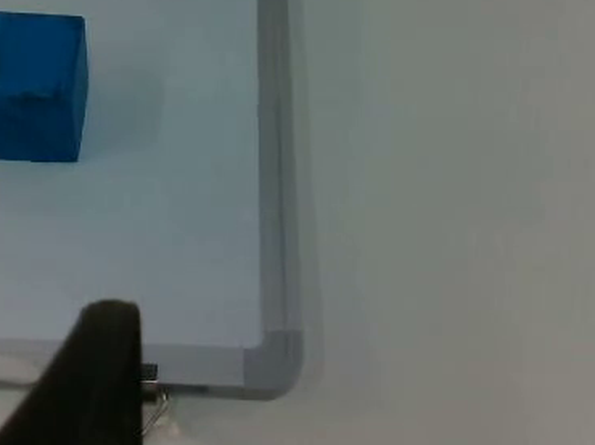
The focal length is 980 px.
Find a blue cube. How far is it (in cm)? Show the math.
Pixel: (26, 77)
Edge pixels: (20, 159), (29, 14)
Size in the image = √((29 - 20)² + (159 - 14)²) = 145 px
Actual size ≈ 6.8 cm
Depth = focal length · actual size / size in the image = 980 · 6.8 / 145 = 46.0 cm
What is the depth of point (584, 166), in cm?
46.9
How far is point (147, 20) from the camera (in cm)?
52.3
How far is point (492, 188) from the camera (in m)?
0.461
